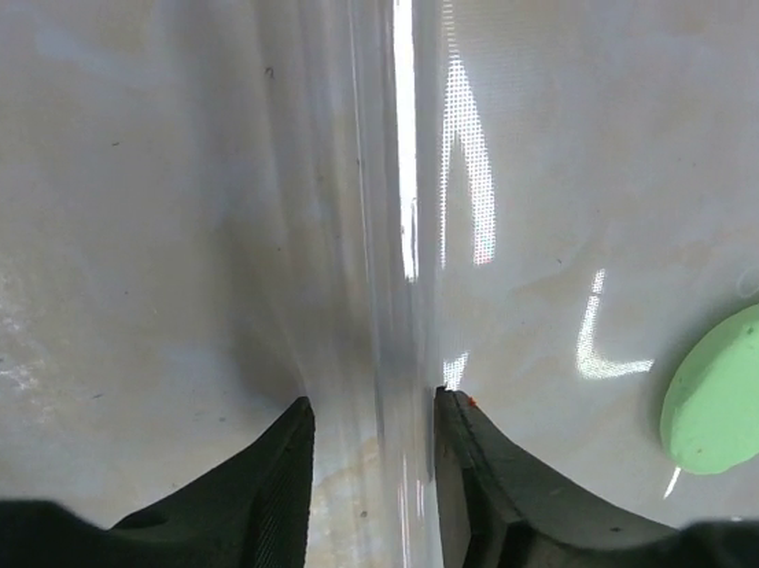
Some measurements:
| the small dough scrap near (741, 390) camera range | 188 mm. |
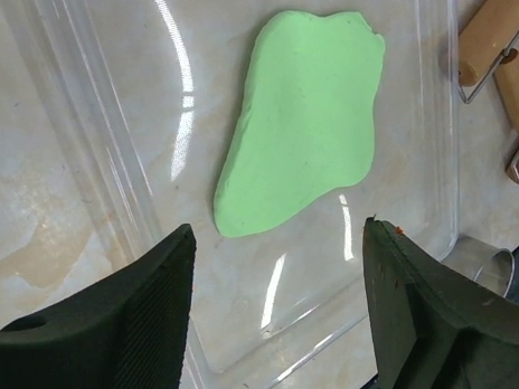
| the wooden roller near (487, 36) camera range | 338 mm. |
